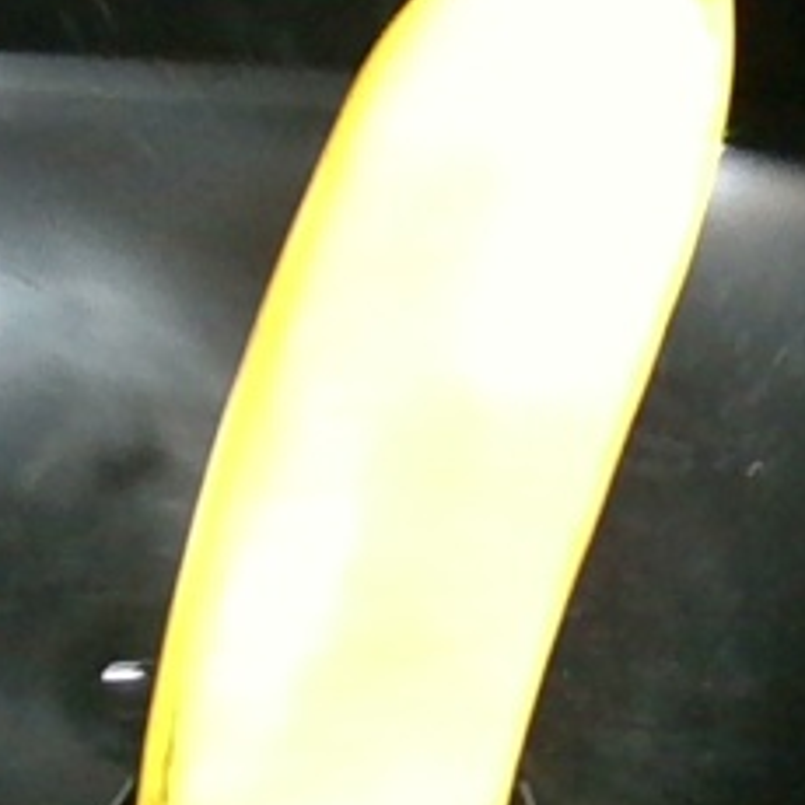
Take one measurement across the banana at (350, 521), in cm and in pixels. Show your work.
Real span: about 3.6 cm
Opposite edges: (202, 494), (584, 565)
Span in pixels = sqrt((584 - 202)^2 + (565 - 494)^2) = 389 px
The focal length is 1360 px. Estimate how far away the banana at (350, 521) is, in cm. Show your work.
Distance from the camera = focal length * real span / span in pixels = 1360 * 3.6 / 389 = 12.6 cm
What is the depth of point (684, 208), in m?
0.123
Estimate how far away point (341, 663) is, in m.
0.120
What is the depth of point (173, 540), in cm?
24.0
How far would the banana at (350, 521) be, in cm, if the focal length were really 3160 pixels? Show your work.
Distance from the camera = focal length * real span / span in pixels = 3160 * 3.6 / 389 = 29.2 cm
